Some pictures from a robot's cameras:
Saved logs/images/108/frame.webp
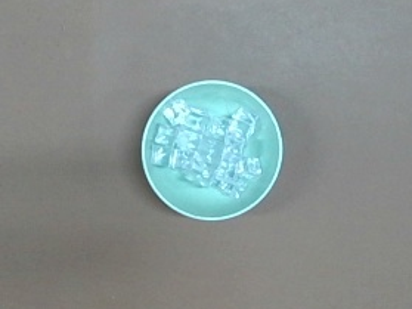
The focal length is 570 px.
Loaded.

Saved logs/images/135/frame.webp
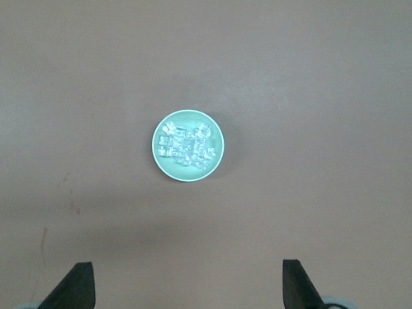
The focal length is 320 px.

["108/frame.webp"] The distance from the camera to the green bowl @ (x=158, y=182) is 56.2 centimeters.
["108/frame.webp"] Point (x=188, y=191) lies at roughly 57.6 centimeters from the camera.
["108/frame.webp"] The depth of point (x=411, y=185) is 61.1 centimeters.
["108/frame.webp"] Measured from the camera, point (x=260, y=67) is 59.0 centimeters away.
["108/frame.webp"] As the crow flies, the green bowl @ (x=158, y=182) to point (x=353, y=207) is 21.1 centimeters.
